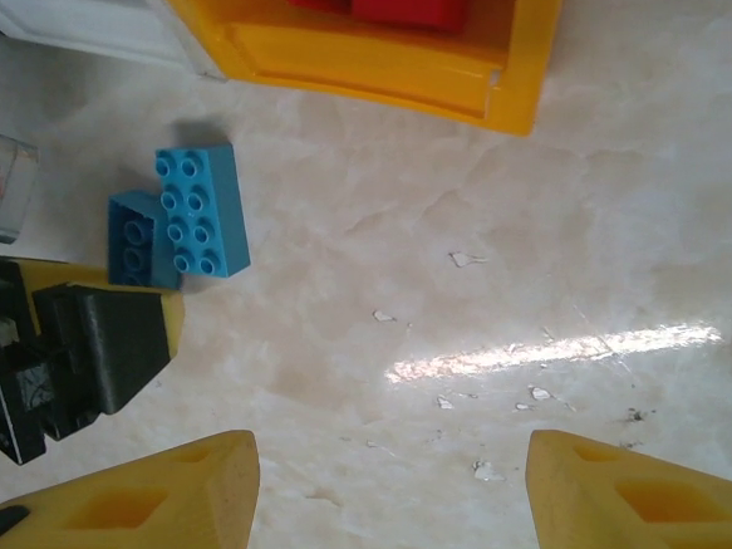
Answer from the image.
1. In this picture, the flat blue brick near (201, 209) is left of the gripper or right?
Left.
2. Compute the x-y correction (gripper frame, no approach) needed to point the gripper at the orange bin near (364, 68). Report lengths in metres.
It's 0.01 m to the left and 0.06 m up.
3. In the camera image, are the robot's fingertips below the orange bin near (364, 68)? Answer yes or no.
Yes.
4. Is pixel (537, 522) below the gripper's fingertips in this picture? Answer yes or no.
Yes.
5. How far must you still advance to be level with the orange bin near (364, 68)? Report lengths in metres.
0.11 m from the fingertips.
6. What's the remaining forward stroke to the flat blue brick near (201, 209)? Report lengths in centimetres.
15 cm in the pointing direction.
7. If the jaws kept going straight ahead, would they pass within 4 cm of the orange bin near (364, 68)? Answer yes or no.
No.
